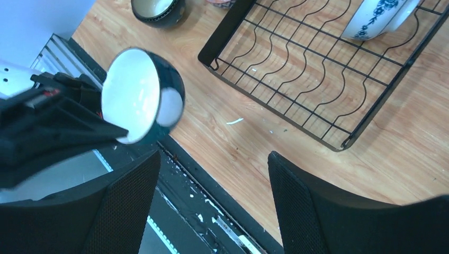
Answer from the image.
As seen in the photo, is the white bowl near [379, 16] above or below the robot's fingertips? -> Above.
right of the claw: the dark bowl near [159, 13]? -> No.
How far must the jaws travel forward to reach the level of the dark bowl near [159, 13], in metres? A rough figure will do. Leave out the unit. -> 0.39
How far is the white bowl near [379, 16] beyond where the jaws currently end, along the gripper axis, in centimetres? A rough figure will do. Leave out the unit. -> 21
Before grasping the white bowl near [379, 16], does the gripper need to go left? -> No.
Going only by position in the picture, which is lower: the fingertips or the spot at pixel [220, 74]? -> The fingertips.
